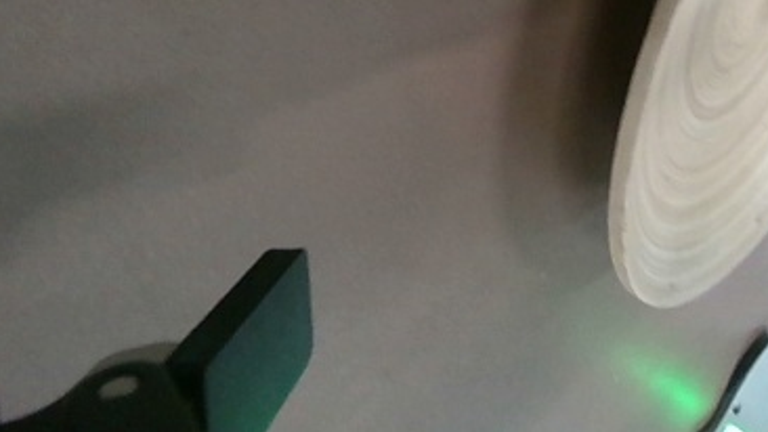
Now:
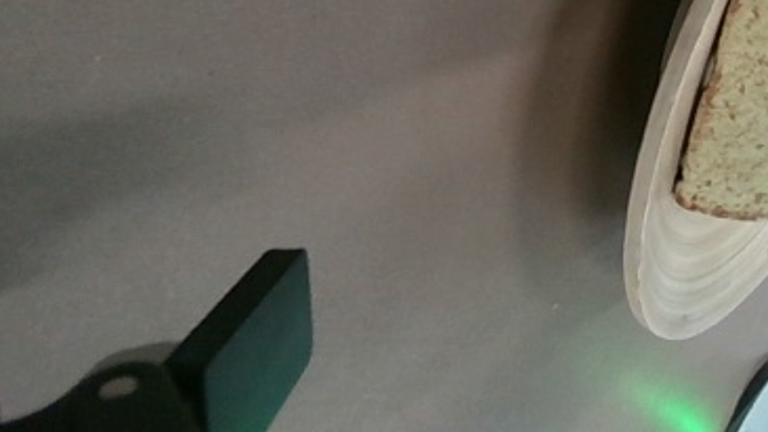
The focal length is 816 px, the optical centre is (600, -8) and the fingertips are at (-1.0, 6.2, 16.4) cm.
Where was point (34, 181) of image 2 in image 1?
[14, 158]
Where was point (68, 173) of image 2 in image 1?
[48, 149]
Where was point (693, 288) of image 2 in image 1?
[681, 256]
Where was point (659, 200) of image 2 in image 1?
[645, 168]
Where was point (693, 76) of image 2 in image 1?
[675, 42]
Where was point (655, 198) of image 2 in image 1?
[640, 165]
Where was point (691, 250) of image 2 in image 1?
[678, 219]
